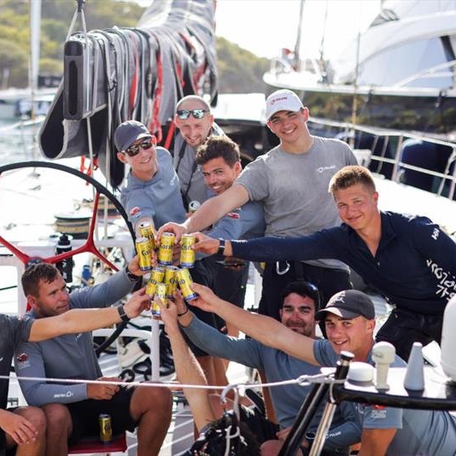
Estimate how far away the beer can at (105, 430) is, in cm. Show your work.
Edge pixels: (105, 413), (105, 443)
True size ≈ 11.4 cm
Size in pixels = 443 - 413 = 30 px
Focal length ≈ 840 px
Depth = focal length · true size / size in pixels = 840 · 11.4 / 30 = 319.2 cm
